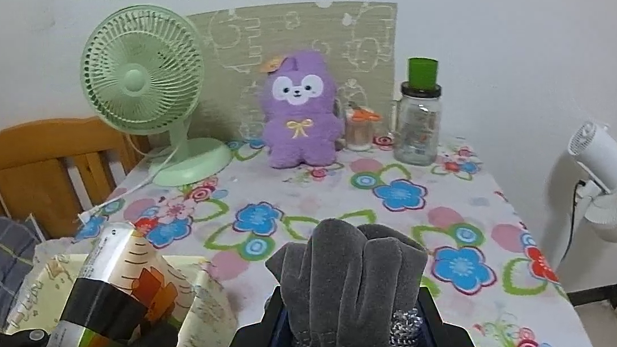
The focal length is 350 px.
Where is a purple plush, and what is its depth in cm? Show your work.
Position in the image: (301, 131)
Endpoints: (263, 111), (333, 107)
Span in pixels = √((333 - 263)² + (111 - 107)²) = 70 px
Actual span ≈ 12.8 cm
Distance = focal length × actual span / span in pixels = 350 × 12.8 / 70 = 64.0 cm
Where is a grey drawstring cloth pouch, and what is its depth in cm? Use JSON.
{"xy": [352, 281], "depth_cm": 9.5}
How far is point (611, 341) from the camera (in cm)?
103.6
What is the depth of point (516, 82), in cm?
68.1
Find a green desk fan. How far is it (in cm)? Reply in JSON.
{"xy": [141, 65], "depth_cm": 41.3}
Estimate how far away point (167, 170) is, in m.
0.58
